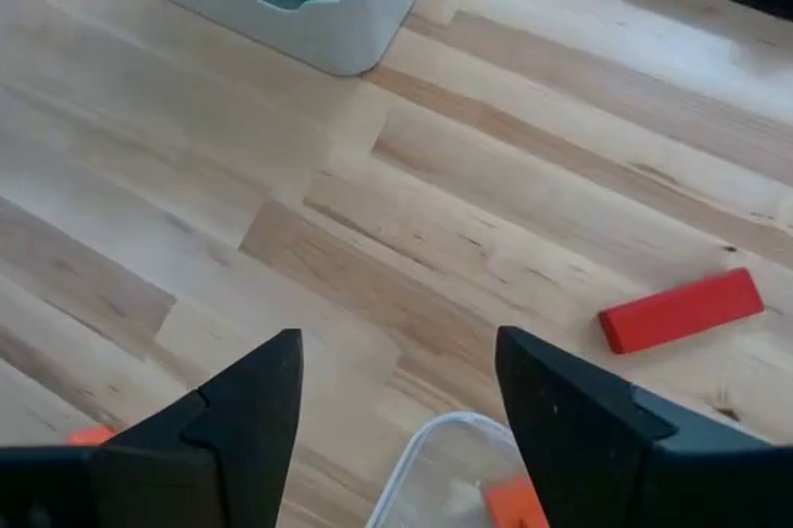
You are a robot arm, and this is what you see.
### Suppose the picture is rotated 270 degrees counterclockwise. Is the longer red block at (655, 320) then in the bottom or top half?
Bottom

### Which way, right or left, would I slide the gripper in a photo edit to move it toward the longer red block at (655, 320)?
Right

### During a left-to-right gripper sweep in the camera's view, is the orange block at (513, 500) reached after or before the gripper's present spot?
After

